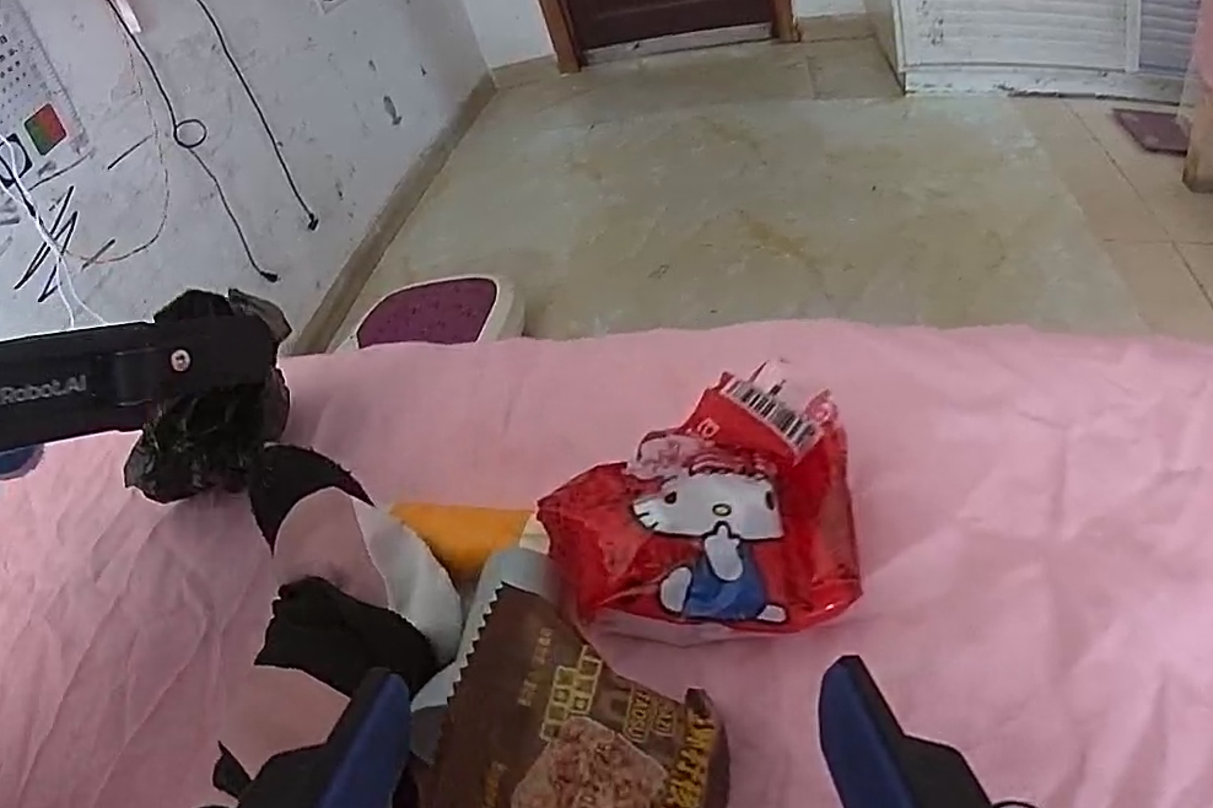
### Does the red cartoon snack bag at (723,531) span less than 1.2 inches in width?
No.

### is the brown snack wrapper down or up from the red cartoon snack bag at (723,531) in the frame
Down.

